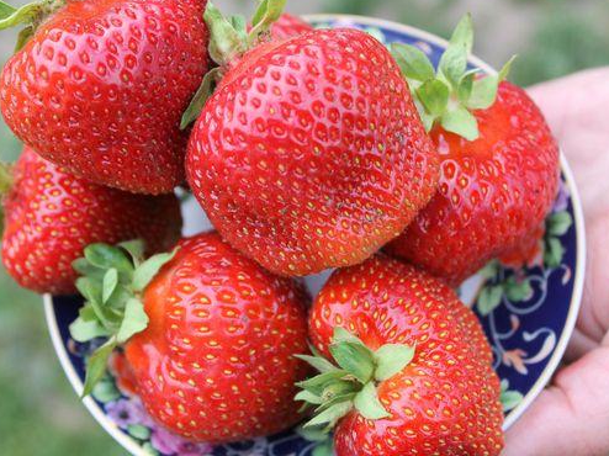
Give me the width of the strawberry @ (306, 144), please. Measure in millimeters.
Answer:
50 mm.
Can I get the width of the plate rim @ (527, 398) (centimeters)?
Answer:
13.3 cm.
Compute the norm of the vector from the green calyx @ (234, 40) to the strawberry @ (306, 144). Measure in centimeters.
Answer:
3.2 cm.
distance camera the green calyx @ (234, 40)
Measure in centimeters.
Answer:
27.1 cm.
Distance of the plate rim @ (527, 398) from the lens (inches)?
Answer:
11.6 in.
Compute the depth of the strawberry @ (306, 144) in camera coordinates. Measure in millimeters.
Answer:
257 mm.
